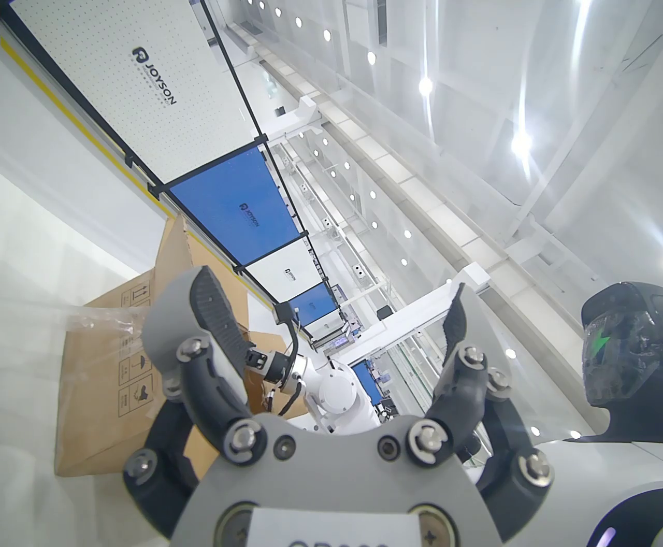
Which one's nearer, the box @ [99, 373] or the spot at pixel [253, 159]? The box @ [99, 373].
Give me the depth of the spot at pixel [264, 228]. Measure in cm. Approximately 326.7 cm.
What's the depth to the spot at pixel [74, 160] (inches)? Approximately 55.4 in.
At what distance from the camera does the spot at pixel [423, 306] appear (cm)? Approximately 708.4 cm.
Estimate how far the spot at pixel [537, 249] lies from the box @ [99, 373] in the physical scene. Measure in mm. Approximately 7567 mm.
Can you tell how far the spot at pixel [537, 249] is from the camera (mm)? Approximately 5823 mm.
